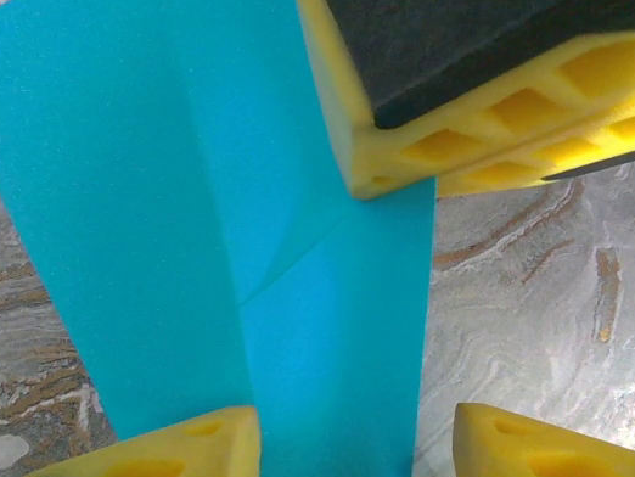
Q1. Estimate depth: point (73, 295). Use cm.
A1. 11 cm

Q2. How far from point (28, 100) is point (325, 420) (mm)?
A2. 109 mm

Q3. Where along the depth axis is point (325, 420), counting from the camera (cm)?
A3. 10 cm

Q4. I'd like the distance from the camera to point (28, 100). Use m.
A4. 0.13 m

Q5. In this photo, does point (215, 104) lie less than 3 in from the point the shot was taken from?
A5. no

